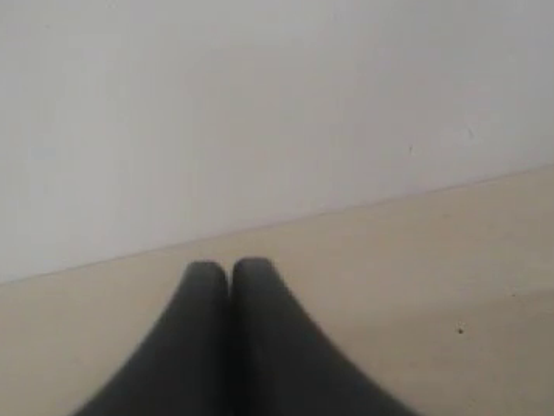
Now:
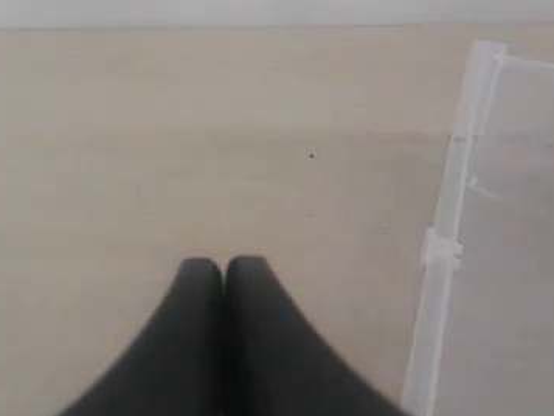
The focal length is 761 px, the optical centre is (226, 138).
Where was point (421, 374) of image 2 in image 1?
out of view
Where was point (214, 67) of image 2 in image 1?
[340, 250]
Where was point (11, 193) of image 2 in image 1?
hidden
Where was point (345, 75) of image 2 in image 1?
[472, 235]
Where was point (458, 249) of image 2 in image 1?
out of view
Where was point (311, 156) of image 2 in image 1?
[456, 330]
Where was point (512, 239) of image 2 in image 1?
out of view
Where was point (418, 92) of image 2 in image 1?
[553, 241]
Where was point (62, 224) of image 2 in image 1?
out of view
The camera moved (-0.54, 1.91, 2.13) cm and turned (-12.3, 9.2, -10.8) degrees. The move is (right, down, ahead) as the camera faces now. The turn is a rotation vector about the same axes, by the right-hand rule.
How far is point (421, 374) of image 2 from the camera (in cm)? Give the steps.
In image 1: out of view, so can't triangulate
Depth by eye: about 33.4 cm
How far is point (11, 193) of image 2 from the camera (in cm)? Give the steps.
In image 1: hidden, so can't triangulate
Depth by eye: about 45.5 cm
